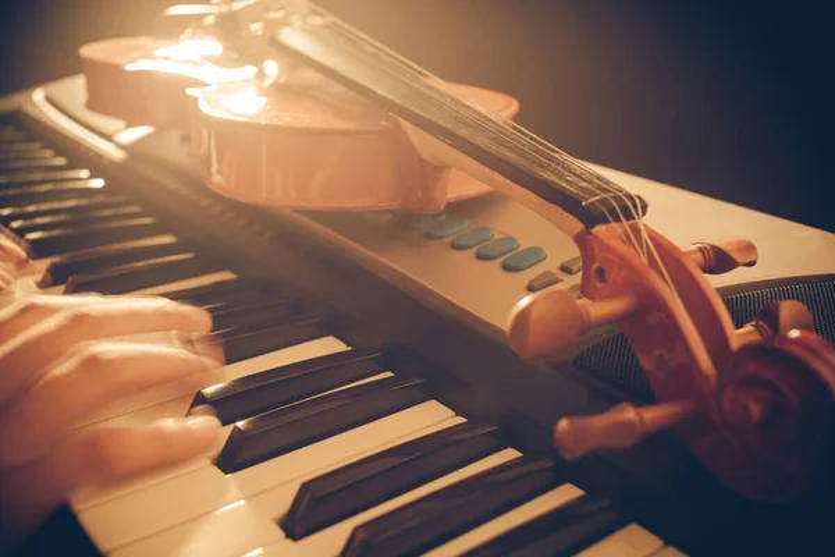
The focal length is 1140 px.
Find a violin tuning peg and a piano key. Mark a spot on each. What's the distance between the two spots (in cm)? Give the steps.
Violin tuning peg: pixel (617, 426), depth ≈ 35.0 cm
Piano key: pixel (247, 482), depth ≈ 40.6 cm
Difference in the image plane ≈ 12.5 cm
Depth difference = 40.6 − 35.0 = 5.6 cm
Straight-line distance = √(difference in the image plane² + depth difference²) = √(12.5² + 5.6²) = 13.7 cm
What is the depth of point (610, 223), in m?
0.406
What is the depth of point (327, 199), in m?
0.527
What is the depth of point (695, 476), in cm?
37.7
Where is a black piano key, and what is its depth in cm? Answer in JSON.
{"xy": [387, 476], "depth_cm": 40.8}
